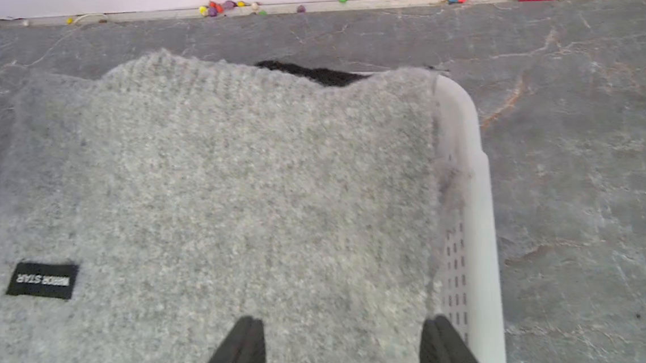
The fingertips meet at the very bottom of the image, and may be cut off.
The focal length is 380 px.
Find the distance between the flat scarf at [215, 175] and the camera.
Looks like 0.225 m.
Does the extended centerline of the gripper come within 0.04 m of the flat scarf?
no
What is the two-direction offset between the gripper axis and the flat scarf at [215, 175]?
Move the gripper 0.071 m to the left and 0.036 m down.
